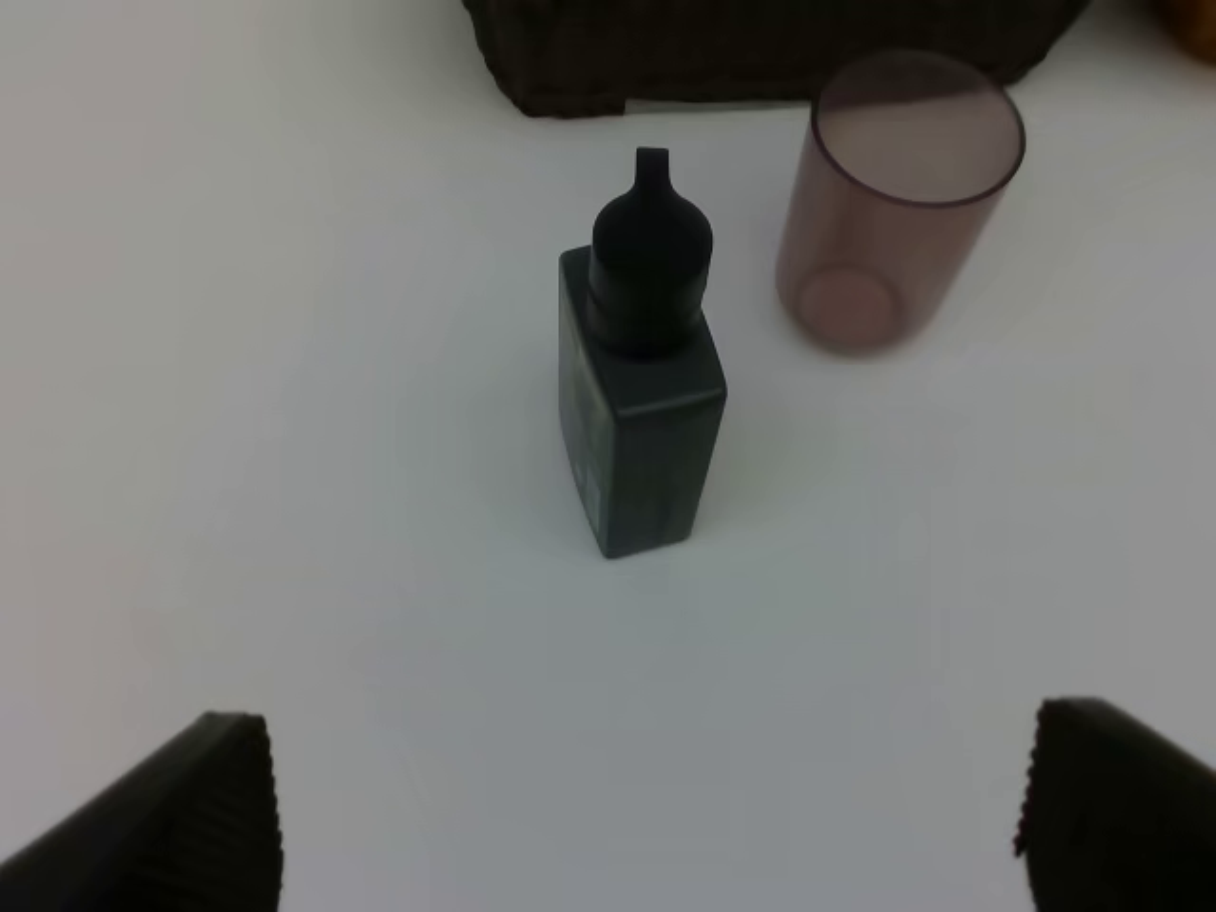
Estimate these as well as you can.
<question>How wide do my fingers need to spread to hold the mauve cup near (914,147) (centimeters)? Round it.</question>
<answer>About 7 centimeters.</answer>
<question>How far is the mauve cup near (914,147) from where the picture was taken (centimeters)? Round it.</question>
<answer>About 39 centimeters.</answer>
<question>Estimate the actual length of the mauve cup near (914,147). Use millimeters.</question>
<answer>About 106 millimeters.</answer>
